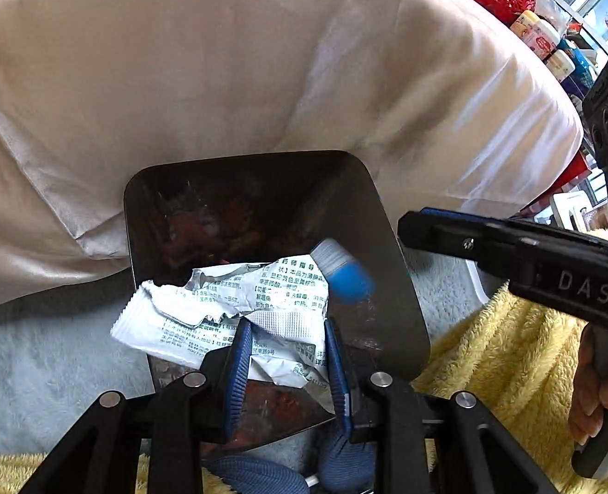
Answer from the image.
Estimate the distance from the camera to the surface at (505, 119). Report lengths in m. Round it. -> 0.18 m.
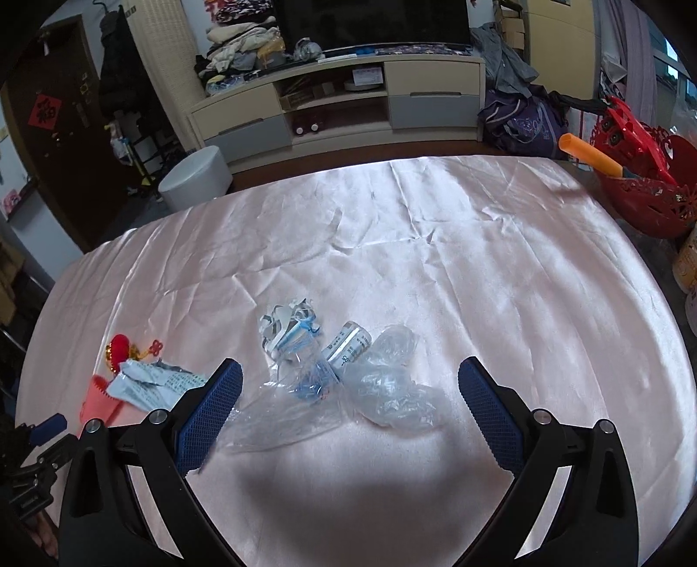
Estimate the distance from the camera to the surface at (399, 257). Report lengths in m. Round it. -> 0.22 m.
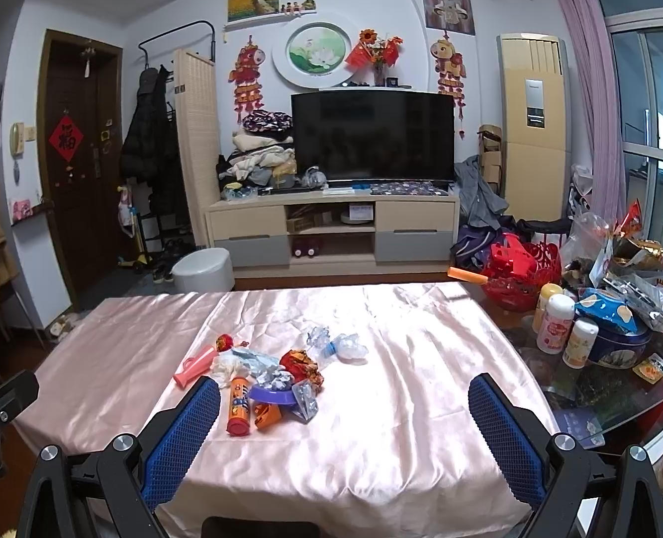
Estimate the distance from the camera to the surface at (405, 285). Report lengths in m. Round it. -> 0.76 m.
